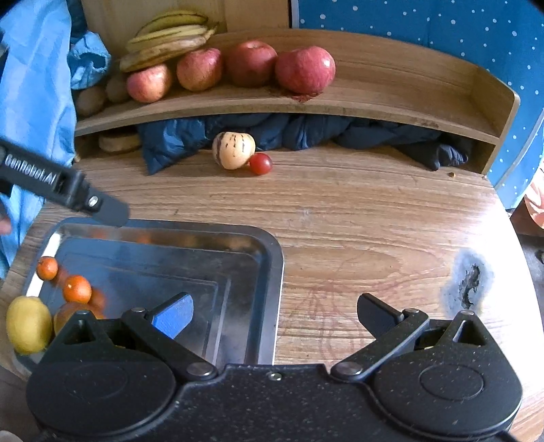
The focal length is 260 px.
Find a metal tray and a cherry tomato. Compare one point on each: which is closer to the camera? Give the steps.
Metal tray: pixel (229, 267), depth ≈ 21.5 cm
Cherry tomato: pixel (259, 163), depth ≈ 26.8 cm
Compare the depths: 21.5 < 26.8
Closer: metal tray
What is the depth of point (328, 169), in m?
0.282
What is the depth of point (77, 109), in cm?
28.5
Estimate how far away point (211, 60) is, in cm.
25.2
